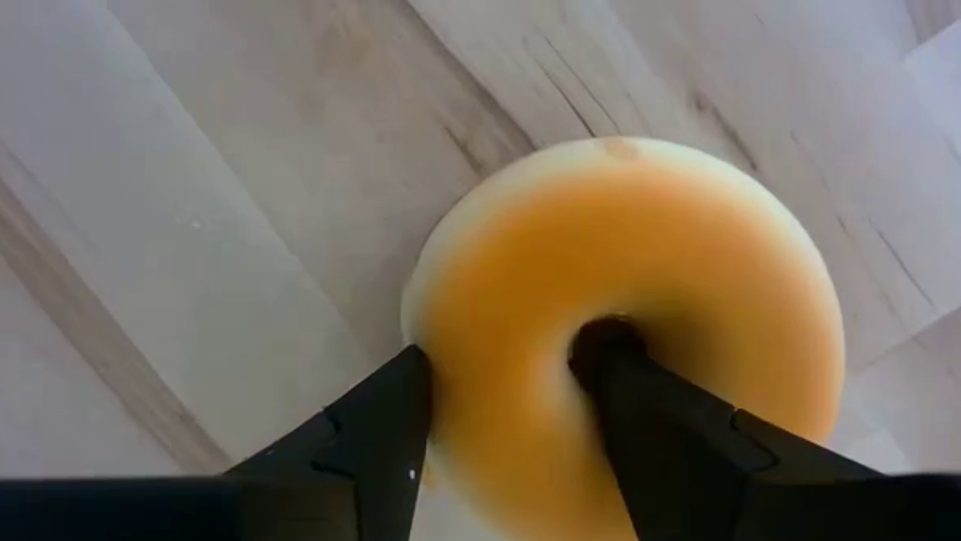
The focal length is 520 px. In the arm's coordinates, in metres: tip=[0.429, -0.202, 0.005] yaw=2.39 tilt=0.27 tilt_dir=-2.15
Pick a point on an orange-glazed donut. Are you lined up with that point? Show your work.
Orange-glazed donut: pixel (637, 321)
Where the gripper would land: (523, 371)
Error right in the picture ~ 0.020 m
Error up in the picture ~ 0.013 m
Picture right, in the arm's axes = (cos(yaw), sin(yaw)) = (cos(2.39), sin(2.39)) = (-0.731, 0.683)
Picture up, in the arm's axes = (-sin(yaw), cos(yaw)) = (-0.683, -0.731)
Move = error right * picture right + error up * picture up = 0.020 * (-0.731, 0.683) + 0.013 * (-0.683, -0.731) = (-0.023, 0.004) m
Target = tip + move = (0.429, -0.202) + (-0.023, 0.004) = (0.406, -0.198) m
Length of the move = sqrt((-0.023)**2 + 0.004**2) = 0.023 m
Lined up (within 0.02 m)? 0.023 >= 0.02, so no
